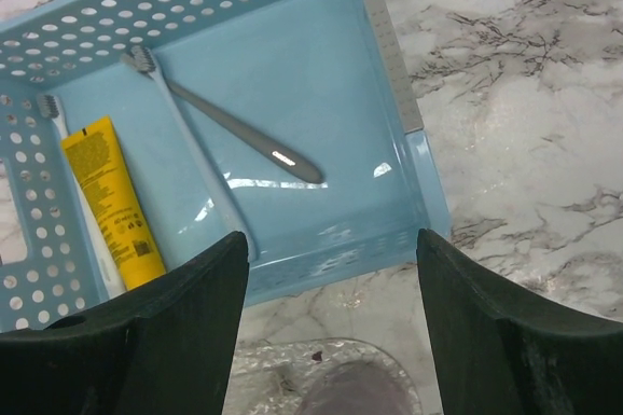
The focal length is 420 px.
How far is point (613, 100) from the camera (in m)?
0.289
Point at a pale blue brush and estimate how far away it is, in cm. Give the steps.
Location: (195, 155)
Edge pixels: (137, 45), (255, 258)
Size in pixels = sqrt((255 - 137)^2 + (258 - 45)^2) = 244 px
True size ≈ 18.3 cm
Distance = focal length * true size / size in pixels = 420 * 18.3 / 244 = 31.5 cm
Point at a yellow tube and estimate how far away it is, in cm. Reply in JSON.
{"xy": [109, 199], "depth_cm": 31.6}
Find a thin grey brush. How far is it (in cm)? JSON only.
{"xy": [232, 126], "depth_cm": 31.5}
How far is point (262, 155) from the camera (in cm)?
32.1
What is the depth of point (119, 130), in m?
0.338
